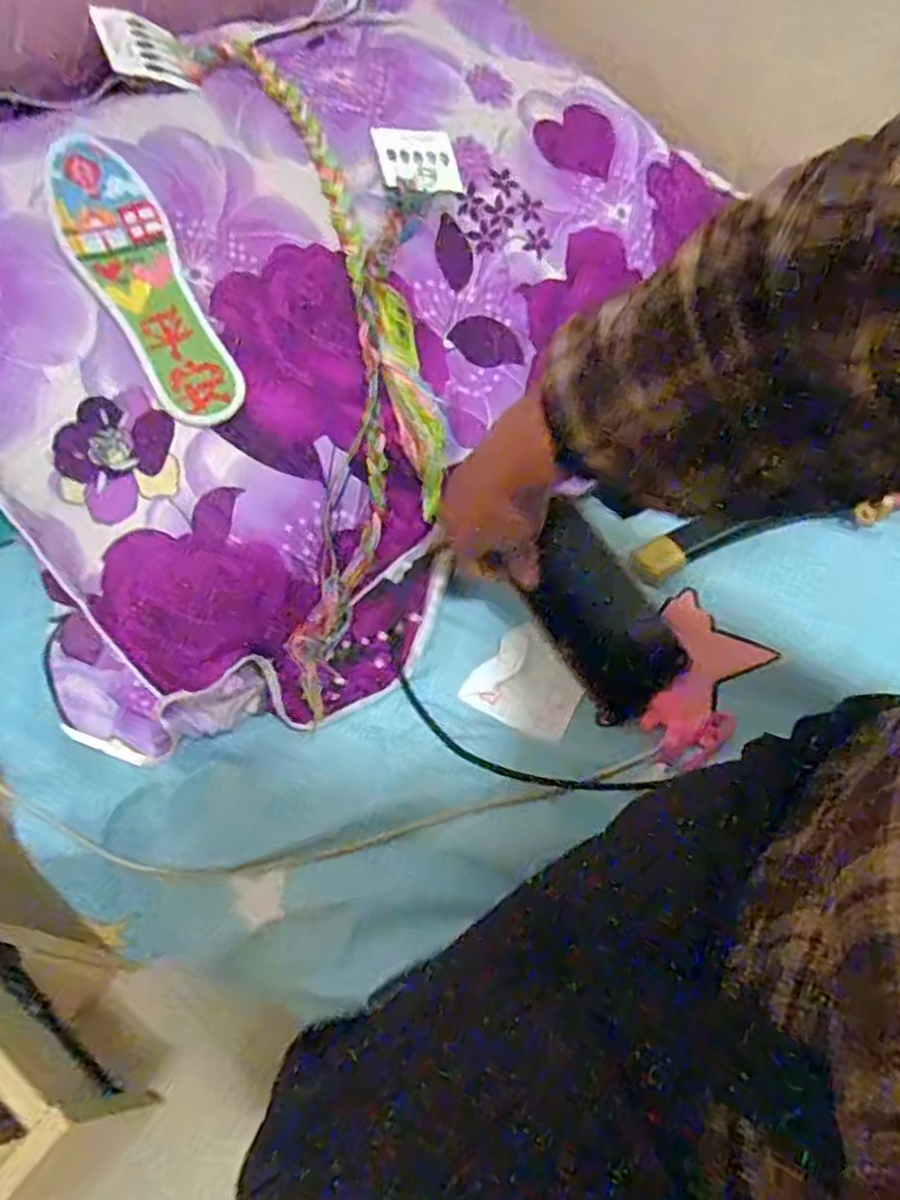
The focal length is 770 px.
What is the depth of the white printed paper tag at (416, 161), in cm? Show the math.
Opposite edges: (371, 129), (463, 192)
True span ≈ 8.8 cm
Apparent span = √((463 - 371)² + (192 - 129)²) = 112 px
Distance = focal length × true span / apparent span = 770 × 8.8 / 112 = 60.5 cm
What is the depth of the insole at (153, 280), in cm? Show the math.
Opposite edges: (61, 137), (224, 422)
True span ≈ 21.7 cm
Apparent span = √((224 - 61)² + (422 - 137)²) = 328 px
Distance = focal length × true span / apparent span = 770 × 21.7 / 328 = 50.9 cm
